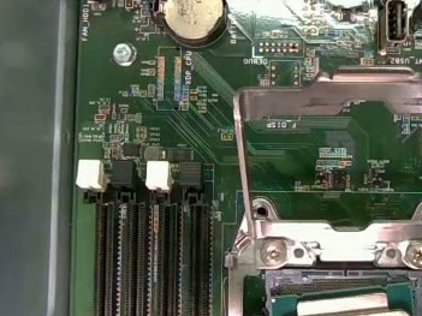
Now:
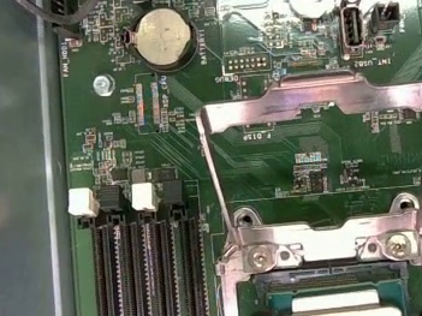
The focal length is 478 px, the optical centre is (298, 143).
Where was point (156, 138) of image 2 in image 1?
[175, 116]
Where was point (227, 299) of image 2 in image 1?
[233, 293]
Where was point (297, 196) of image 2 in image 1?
[317, 192]
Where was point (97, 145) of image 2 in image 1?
[111, 117]
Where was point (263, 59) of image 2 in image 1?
[296, 45]
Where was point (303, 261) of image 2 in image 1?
[318, 260]
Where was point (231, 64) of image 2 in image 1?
[262, 46]
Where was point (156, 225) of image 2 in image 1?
[166, 207]
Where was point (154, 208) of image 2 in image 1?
[168, 189]
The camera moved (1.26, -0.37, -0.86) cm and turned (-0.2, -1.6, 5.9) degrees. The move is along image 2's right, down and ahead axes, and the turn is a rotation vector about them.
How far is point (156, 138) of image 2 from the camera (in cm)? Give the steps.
In image 1: (175, 116)
Lens distortion: small
With the camera's turn undone = (175, 116) rotated by (0.2, 1.6, -5.9) degrees = (187, 127)
Shift in x = 187 - 156 = 31 px
Pixels from centre = 187 - 298 = -111 px
Depth = (focal length * move right - pixels from centre * move ahead) / shift = (478 * 1.26 - (-111) * (-0.86)) / 31 = (602.28 - 95.46) / 31 = 506.82 / 31 = 16.3 cm
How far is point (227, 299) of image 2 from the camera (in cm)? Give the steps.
In image 1: (233, 293)
Lens distortion: small
With the camera's turn undone = (233, 293) rotated by (0.2, 1.6, -5.9) degrees = (262, 296)
Shift in x = 262 - 227 = 35 px
Pixels from centre = 262 - 298 = -36 px
Depth = (focal length * move right - pixels from centre * move ahead) / shift = (478 * 1.26 - (-36) * (-0.86)) / 35 = (602.28 - 30.96) / 35 = 571.32 / 35 = 16.3 cm
